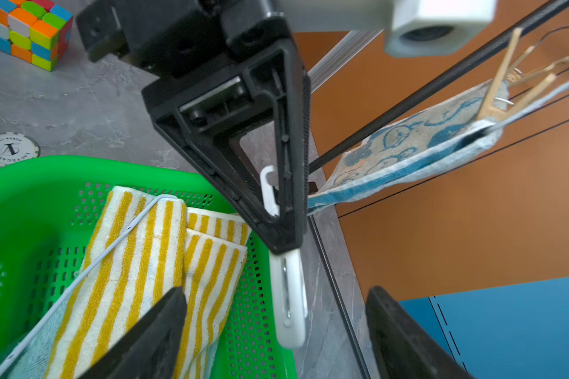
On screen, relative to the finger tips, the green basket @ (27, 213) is higher.
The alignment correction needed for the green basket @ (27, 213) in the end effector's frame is 20.7 cm to the left and 2.9 cm down.
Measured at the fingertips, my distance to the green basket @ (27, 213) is 22.8 cm.
